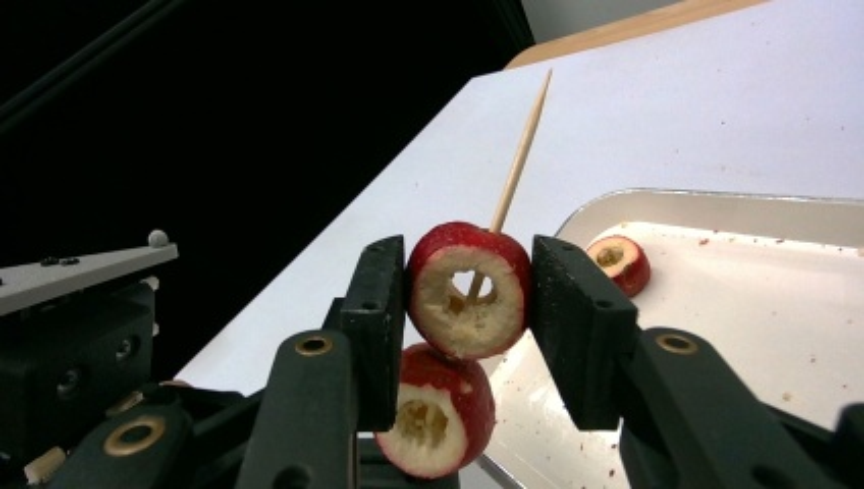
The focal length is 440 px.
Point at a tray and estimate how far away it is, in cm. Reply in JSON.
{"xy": [757, 255], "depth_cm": 18.2}
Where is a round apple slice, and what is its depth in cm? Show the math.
Location: (471, 327)
Endpoints: (469, 225), (469, 357)
Apparent size = 357 - 225 = 132 px
True size ~ 2.5 cm
Depth = focal length * true size / apparent size = 440 * 2.5 / 132 = 8.3 cm
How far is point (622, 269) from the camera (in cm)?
19.4
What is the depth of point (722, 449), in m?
0.05
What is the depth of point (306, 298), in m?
0.41
